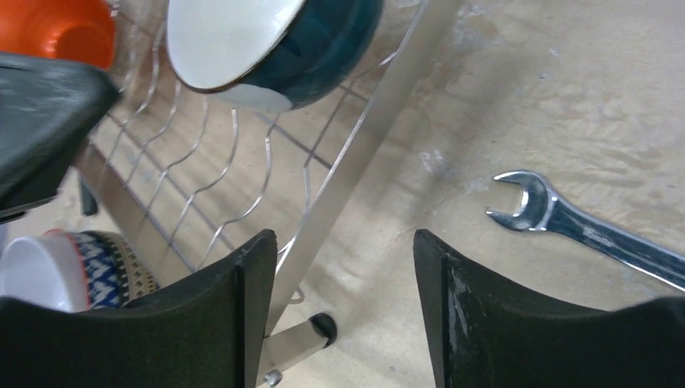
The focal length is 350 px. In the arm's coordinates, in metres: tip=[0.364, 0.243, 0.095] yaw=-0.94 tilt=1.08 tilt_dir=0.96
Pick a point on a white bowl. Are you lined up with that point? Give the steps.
White bowl: at (224, 32)
Where the gripper would land if lowered vertically: (414, 234)
Offset right in the picture: about -0.030 m
Offset up in the picture: about 0.079 m
Picture right, in the arm's axes = (cos(yaw), sin(yaw)) = (cos(-0.94), sin(-0.94)) = (0.590, -0.808)
Picture up, in the arm's axes = (-sin(yaw), cos(yaw)) = (0.808, 0.590)
Move = offset right * picture right + offset up * picture up = -0.030 * (0.590, -0.808) + 0.079 * (0.808, 0.590) = (0.046, 0.071) m
Target = tip + move = (0.364, 0.243) + (0.046, 0.071) = (0.410, 0.314) m
Length of the move = sqrt(0.046^2 + 0.071^2) = 0.085 m
Lined up (within 0.02 m)? 0.085 >= 0.02, so no
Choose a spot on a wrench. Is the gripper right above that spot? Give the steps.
Wrench: at (545, 213)
Where the gripper would land if lowered vertically: (414, 234)
Offset right in the picture: about 0.073 m
Offset up in the picture: about 0.011 m
Picture right, in the arm's axes = (cos(yaw), sin(yaw)) = (cos(-0.94), sin(-0.94)) = (0.590, -0.808)
Picture up, in the arm's axes = (-sin(yaw), cos(yaw)) = (0.808, 0.590)
Move = offset right * picture right + offset up * picture up = 0.073 * (0.590, -0.808) + 0.011 * (0.808, 0.590) = (0.052, -0.052) m
Target = tip + move = (0.364, 0.243) + (0.052, -0.052) = (0.416, 0.191) m
Length of the move = sqrt(0.052^2 + (-0.052)^2) = 0.074 m
Lined up (within 0.02 m)? 0.074 >= 0.02, so no
